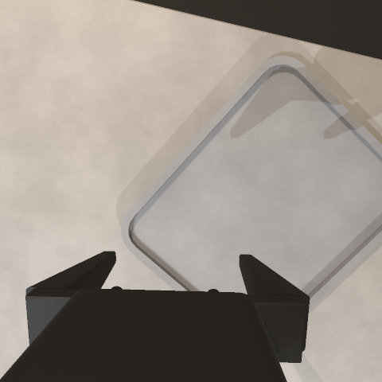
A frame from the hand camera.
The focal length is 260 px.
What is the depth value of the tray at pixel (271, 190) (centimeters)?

about 27.6 cm

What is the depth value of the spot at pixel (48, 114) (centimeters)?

about 26.7 cm

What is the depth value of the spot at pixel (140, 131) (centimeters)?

about 27.0 cm

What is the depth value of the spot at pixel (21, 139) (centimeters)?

about 27.1 cm

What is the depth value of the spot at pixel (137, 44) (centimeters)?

about 25.7 cm

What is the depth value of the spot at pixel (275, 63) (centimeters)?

about 25.0 cm

